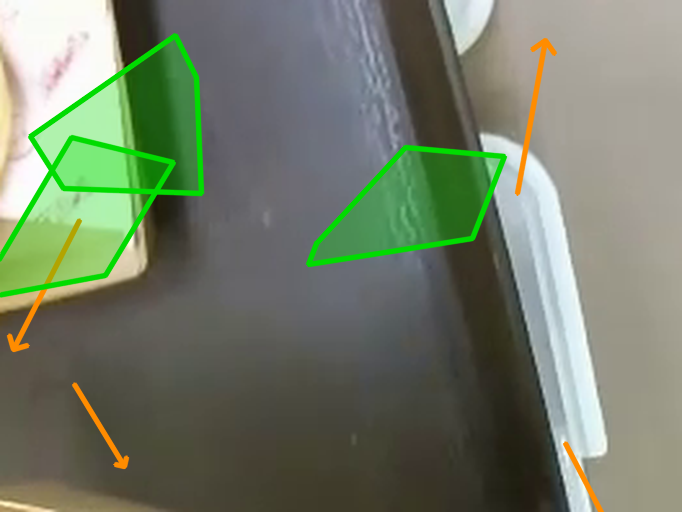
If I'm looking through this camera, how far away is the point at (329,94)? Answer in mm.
I'd say 267 mm.
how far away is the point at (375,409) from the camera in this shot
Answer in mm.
Estimated at 275 mm.
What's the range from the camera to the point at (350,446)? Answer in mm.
The point at (350,446) sits about 278 mm away.
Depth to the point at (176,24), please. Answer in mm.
Its depth is about 274 mm.
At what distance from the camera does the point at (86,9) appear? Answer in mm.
Looks like 249 mm.
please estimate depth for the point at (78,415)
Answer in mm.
Estimated at 298 mm.
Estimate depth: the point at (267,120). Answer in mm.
272 mm from the camera.
